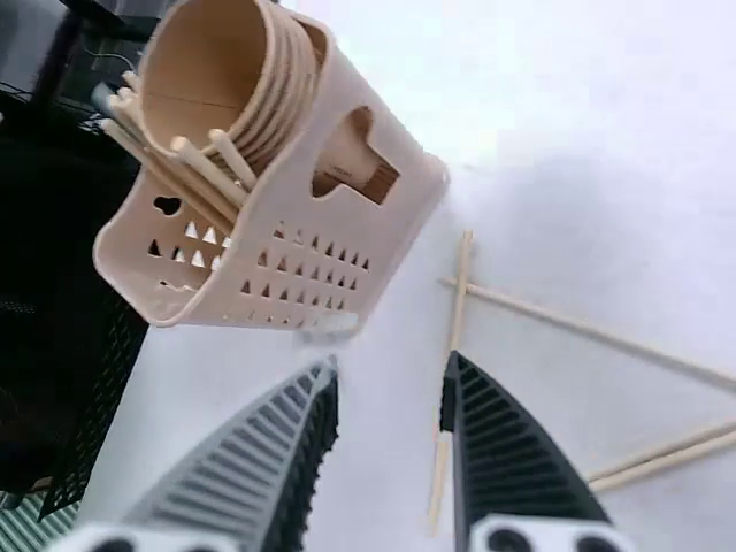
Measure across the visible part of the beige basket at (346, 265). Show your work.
Actual size ~ 13.3 cm
Edge pixels: (182, 322), (384, 105)
Size in pixels = sqrt((384 - 182)**2 + (322 - 105)**2) = 296 px
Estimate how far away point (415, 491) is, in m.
0.313
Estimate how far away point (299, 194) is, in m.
0.230
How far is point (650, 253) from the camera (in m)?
0.273
